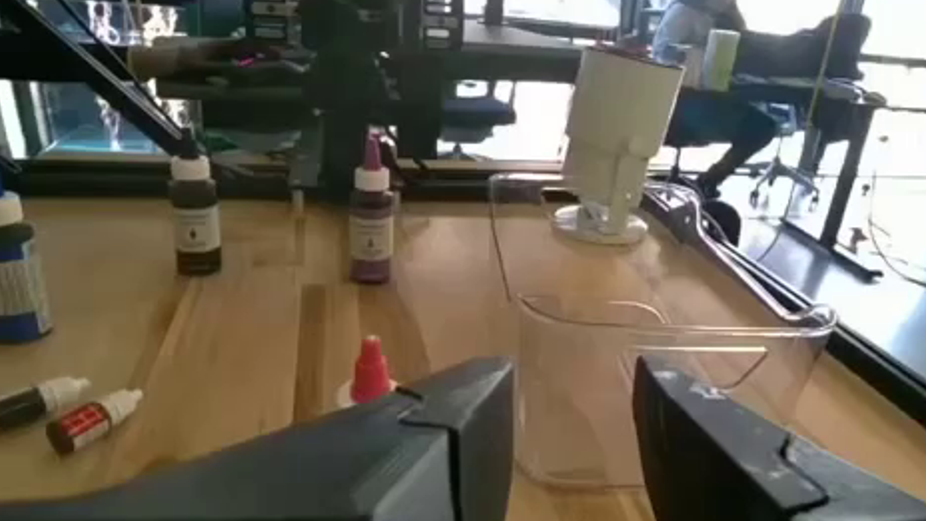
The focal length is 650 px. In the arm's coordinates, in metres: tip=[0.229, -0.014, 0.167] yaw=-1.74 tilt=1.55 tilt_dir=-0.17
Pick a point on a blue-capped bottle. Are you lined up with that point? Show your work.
Blue-capped bottle: at (0, 248)
Spot straight below the gripper: below the image
Offset right in the image ≈ -0.324 m
Offset up in the image ≈ 0.271 m
Image right, in the arm's axes = (cos(yaw), sin(yaw)) = (cos(-1.74), sin(-1.74)) = (-0.168, -0.986)
Image up, in the arm's axes = (-sin(yaw), cos(yaw)) = (0.986, -0.168)
Move = offset right * image right + offset up * image up = -0.324 * (-0.168, -0.986) + 0.271 * (0.986, -0.168) = (0.322, 0.274) m
New position = tip + move = (0.229, -0.014) + (0.322, 0.274) = (0.551, 0.260) m
Length of the move = sqrt(0.322^2 + 0.274^2) = 0.423 m
Lined up (within 0.02 m)? 0.423 >= 0.02, so no
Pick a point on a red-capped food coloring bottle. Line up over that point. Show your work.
Red-capped food coloring bottle: at (374, 198)
Spot straight below the gripper: below the image
Offset right in the image ≈ -0.127 m
Offset up in the image ≈ 0.415 m
Image right, in the arm's axes = (cos(yaw), sin(yaw)) = (cos(-1.74), sin(-1.74)) = (-0.168, -0.986)
Image up, in the arm's axes = (-sin(yaw), cos(yaw)) = (0.986, -0.168)
Move = offset right * image right + offset up * image up = -0.127 * (-0.168, -0.986) + 0.415 * (0.986, -0.168) = (0.431, 0.056) m
New position = tip + move = (0.229, -0.014) + (0.431, 0.056) = (0.660, 0.042) m
Length of the move = sqrt(0.431^2 + 0.056^2) = 0.435 m
Lined up already (within 0.02 m)? 0.435 >= 0.02, so no
